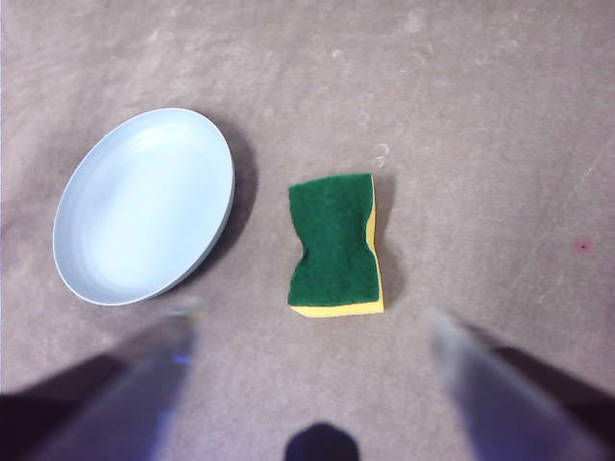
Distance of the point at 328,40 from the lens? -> 43.2 centimeters, roughly.
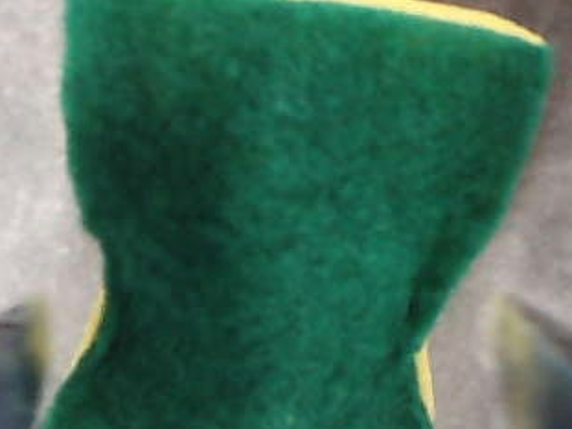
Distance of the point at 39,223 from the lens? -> 15.7 centimeters, roughly.
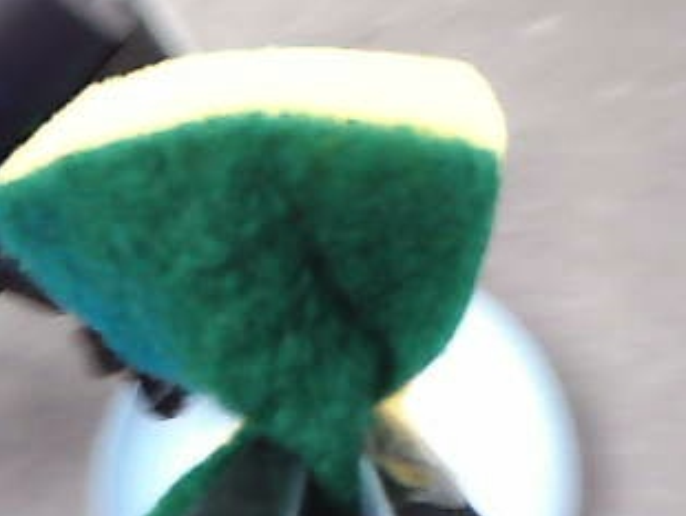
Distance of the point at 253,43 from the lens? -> 71.7 centimeters, roughly.
